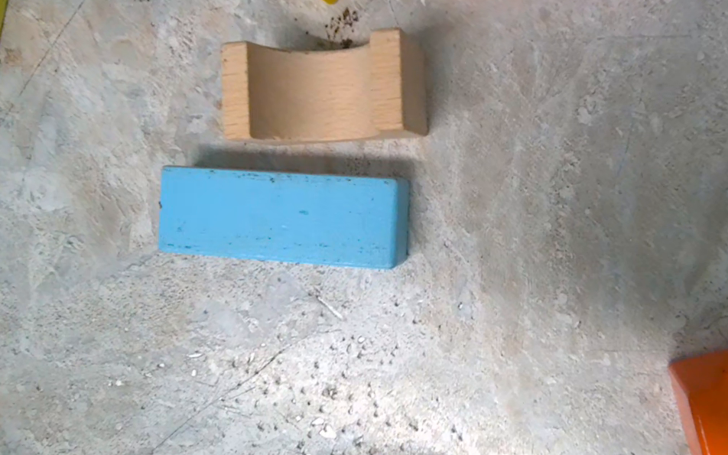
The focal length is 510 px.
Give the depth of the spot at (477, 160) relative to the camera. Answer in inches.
The spot at (477, 160) appears at a camera distance of 6.9 inches.
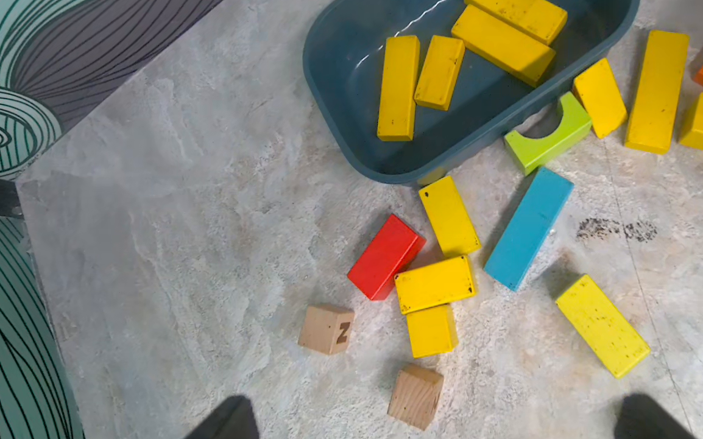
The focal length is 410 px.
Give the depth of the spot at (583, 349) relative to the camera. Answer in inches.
The spot at (583, 349) appears at a camera distance of 10.9 inches.
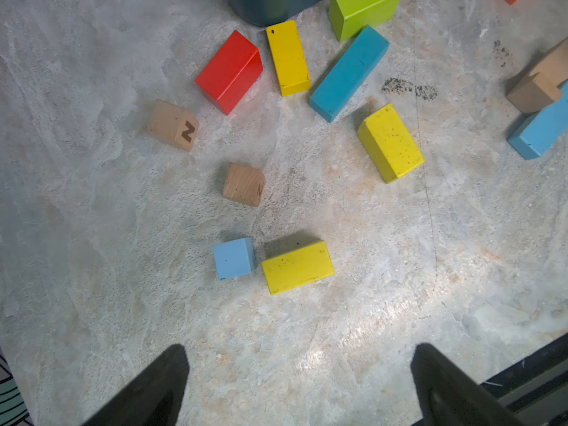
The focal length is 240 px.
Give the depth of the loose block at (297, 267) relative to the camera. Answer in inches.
The loose block at (297, 267) appears at a camera distance of 8.0 inches.
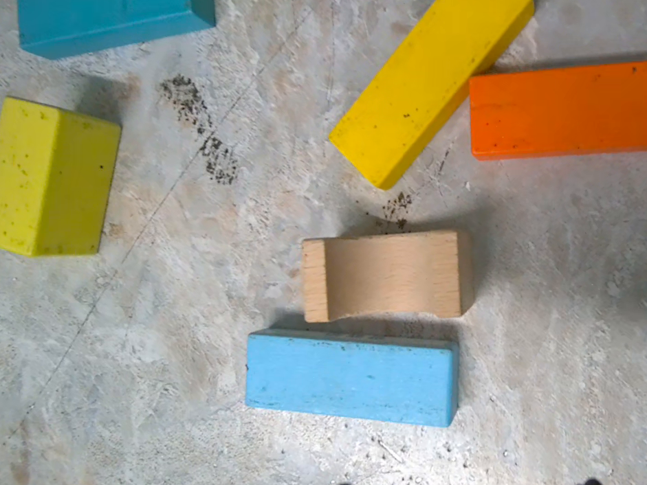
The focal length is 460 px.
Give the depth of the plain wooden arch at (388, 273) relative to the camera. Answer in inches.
The plain wooden arch at (388, 273) appears at a camera distance of 7.3 inches.
